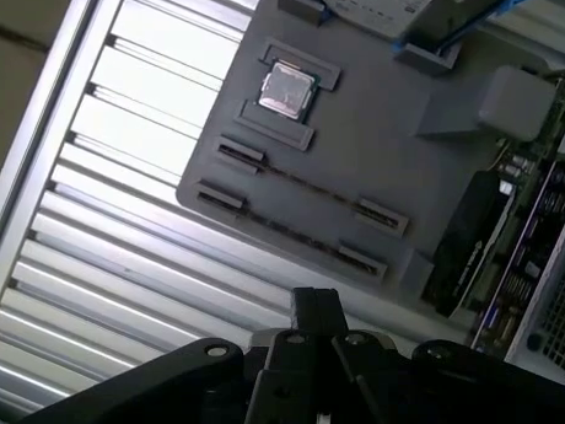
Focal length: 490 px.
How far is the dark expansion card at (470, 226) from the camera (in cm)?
30.3
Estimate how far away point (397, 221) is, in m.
0.34
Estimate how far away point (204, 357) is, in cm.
10.4
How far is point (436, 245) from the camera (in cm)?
35.5
